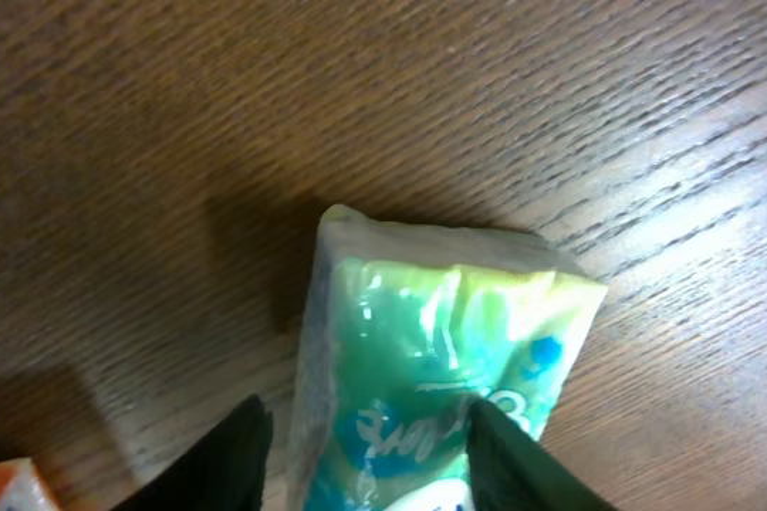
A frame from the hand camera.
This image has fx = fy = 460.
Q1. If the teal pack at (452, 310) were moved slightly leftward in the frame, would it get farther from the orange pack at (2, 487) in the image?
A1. No

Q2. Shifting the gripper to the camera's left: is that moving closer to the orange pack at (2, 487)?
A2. Yes

